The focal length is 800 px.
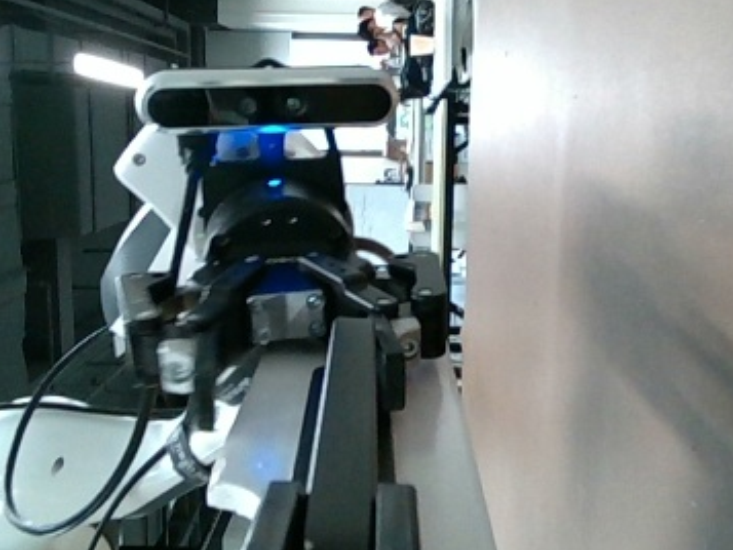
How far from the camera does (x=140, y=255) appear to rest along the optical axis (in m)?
0.455

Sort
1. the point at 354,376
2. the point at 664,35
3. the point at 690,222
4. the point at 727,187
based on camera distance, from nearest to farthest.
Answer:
the point at 354,376, the point at 727,187, the point at 690,222, the point at 664,35

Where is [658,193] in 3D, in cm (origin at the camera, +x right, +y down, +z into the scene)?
(15.3, -4.3, 40.9)

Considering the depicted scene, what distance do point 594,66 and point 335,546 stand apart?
47.7 cm

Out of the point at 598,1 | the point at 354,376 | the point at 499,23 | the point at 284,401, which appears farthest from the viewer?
the point at 499,23

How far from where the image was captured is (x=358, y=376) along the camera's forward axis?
201 mm

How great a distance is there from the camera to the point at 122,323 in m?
0.349

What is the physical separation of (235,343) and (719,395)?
7.91 inches

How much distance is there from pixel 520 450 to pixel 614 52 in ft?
1.584

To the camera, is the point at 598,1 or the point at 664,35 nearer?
the point at 664,35

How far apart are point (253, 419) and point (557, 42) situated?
518 millimetres

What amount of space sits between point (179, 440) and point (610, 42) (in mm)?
381

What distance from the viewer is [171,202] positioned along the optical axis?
42.6 centimetres

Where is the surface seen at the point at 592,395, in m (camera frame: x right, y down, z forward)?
(0.156, 0.082, 0.545)

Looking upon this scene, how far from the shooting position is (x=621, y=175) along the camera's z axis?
47.9 cm

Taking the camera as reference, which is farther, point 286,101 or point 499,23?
point 499,23

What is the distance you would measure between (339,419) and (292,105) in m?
0.196

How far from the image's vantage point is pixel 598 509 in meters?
0.523

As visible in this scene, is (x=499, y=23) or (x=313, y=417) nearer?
(x=313, y=417)

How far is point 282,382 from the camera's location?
0.277 meters

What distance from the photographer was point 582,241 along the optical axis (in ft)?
1.890

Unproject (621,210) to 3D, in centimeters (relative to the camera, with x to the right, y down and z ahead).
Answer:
(15.6, -4.0, 47.9)

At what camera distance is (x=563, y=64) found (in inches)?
25.53
